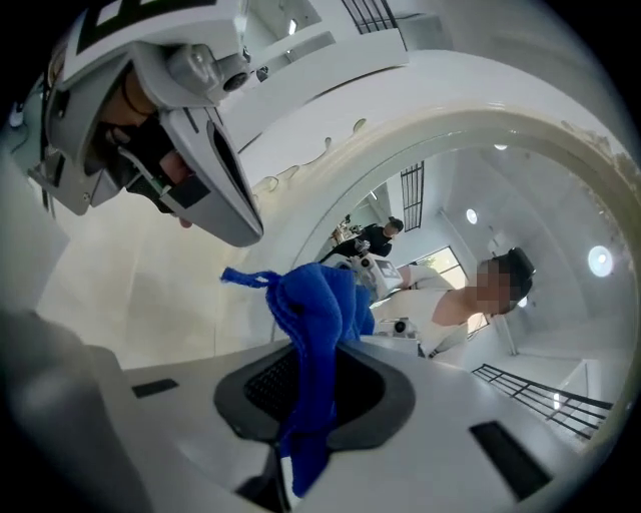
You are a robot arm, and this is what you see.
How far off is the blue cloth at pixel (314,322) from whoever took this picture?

~8.6 cm

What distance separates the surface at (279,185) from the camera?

~21.7 cm

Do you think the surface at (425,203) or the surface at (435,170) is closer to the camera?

the surface at (435,170)

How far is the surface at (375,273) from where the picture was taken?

~28.2 cm

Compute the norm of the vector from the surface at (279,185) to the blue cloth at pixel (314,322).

~21.1 cm

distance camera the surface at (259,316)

~15.7 cm

